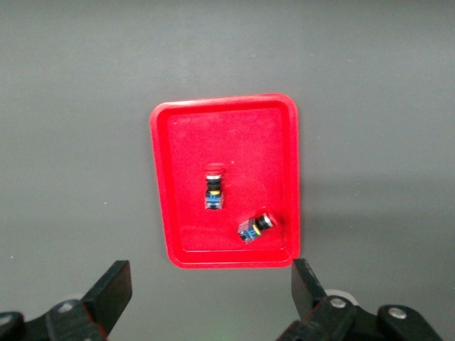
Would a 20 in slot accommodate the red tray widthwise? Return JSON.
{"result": true}

